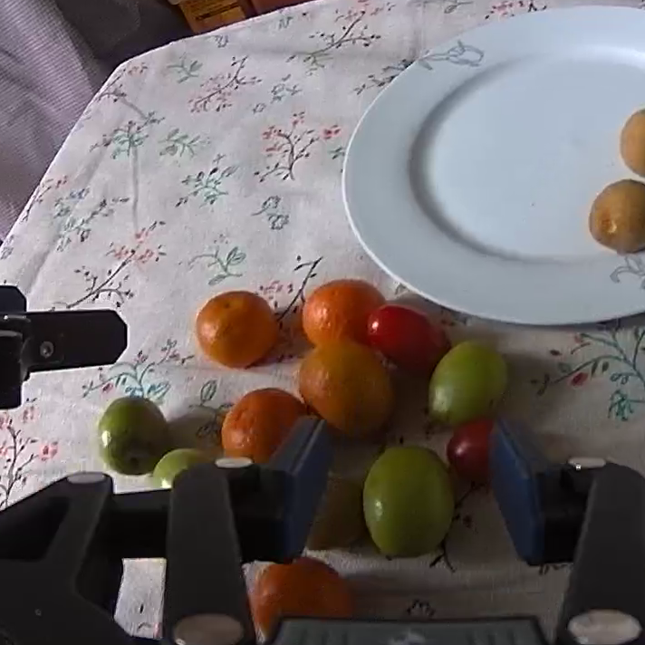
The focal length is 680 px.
Grasp planning: width of the oval green fruit at (406, 489)? [inches] Roughly 1.1 inches.
distance camera the orange at (346, 383)
[inches] I'd estimate 8.7 inches.
Estimate how far from the lens the oval green fruit at (406, 489) is. [inches] Estimated at 7.5 inches.
Find the distance between the white plate and the camera. [inches] Estimated at 11.9 inches.
